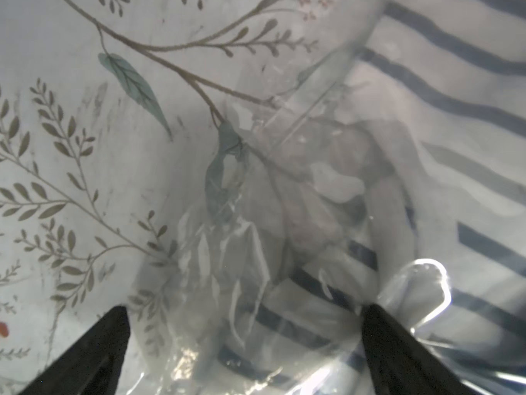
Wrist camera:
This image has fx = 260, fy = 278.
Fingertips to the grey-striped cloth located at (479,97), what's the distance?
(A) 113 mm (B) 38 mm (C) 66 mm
A
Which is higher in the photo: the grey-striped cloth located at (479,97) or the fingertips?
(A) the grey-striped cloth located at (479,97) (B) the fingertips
A
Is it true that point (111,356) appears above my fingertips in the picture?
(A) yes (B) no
B
